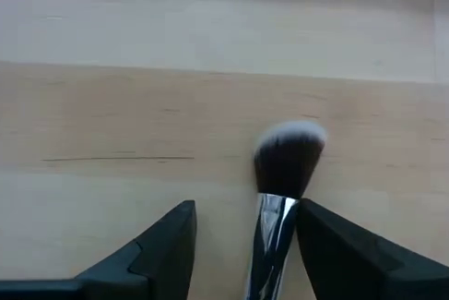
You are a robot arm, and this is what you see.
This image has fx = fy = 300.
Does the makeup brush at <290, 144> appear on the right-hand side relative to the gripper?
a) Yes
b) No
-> a
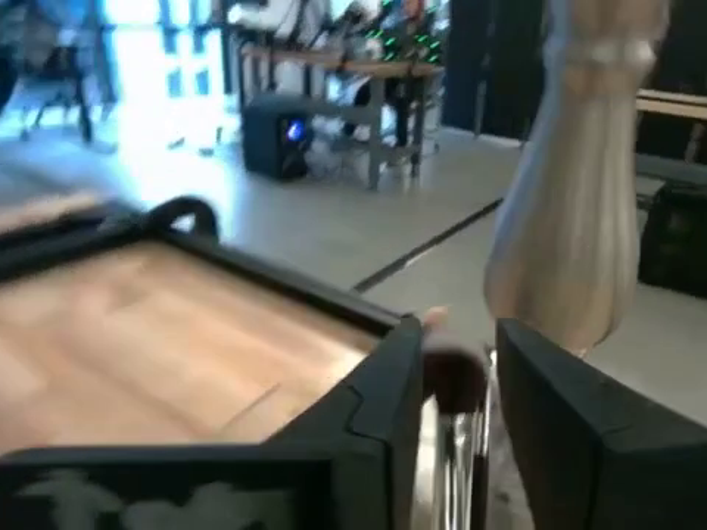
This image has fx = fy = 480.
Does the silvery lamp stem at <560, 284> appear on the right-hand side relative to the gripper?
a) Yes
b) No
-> a
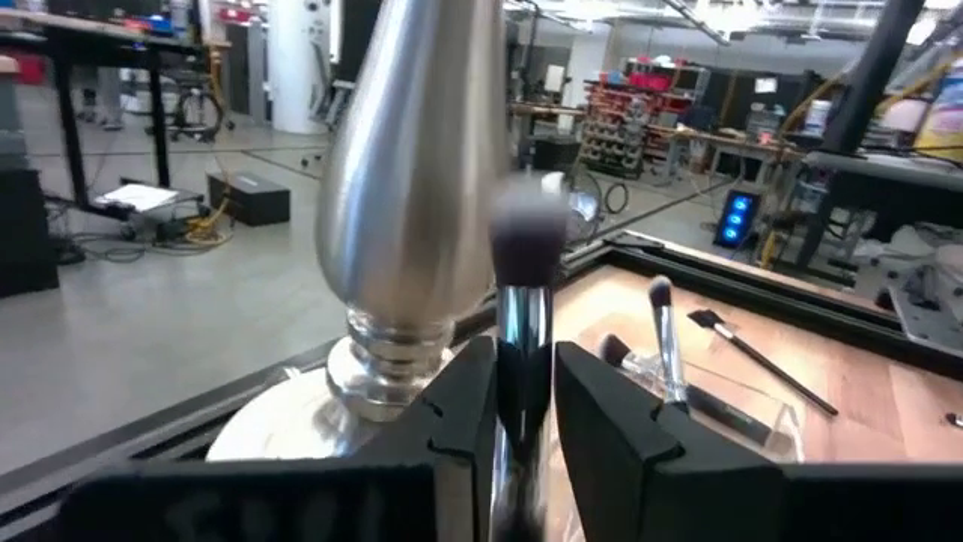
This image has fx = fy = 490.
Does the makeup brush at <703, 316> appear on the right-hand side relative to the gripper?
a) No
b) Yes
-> b
